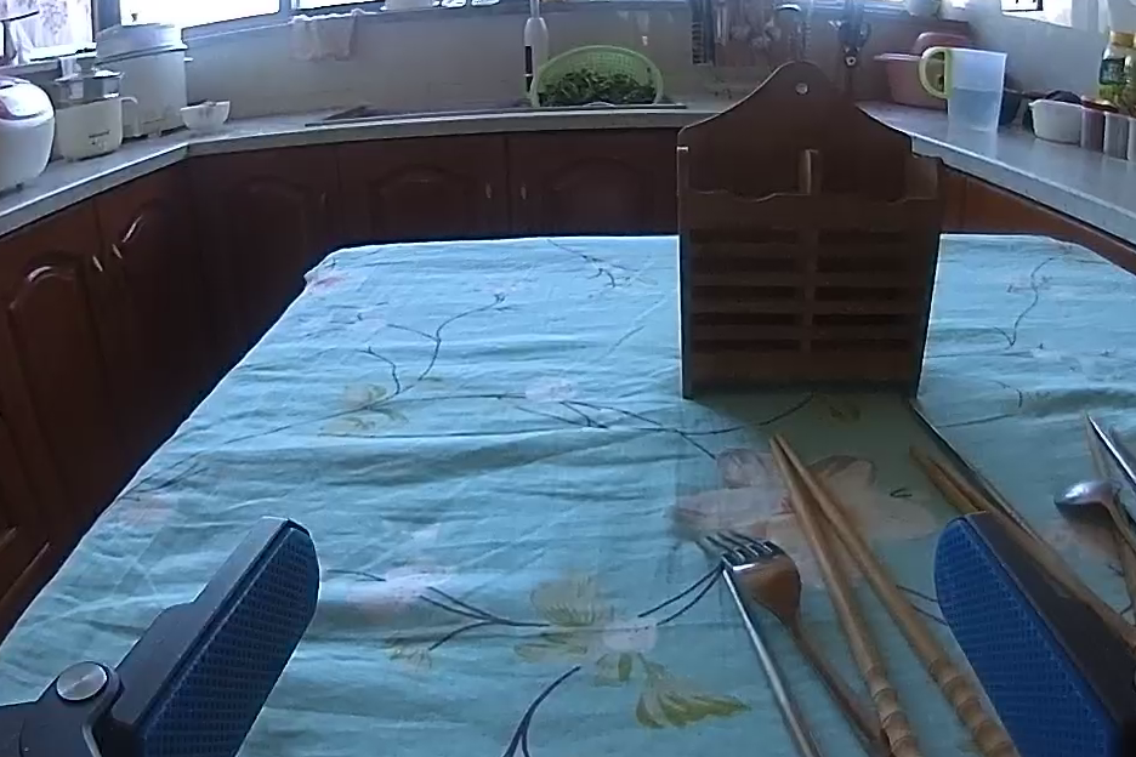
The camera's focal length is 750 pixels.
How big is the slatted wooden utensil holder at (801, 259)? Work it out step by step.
Real size: about 19.3 cm
Edge pixels: (810, 63), (810, 385)
Size in pixels = 385 - 63 = 322 px
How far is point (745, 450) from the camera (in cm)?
36.6
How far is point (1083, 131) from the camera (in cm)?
116.8
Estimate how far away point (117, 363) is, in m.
1.122
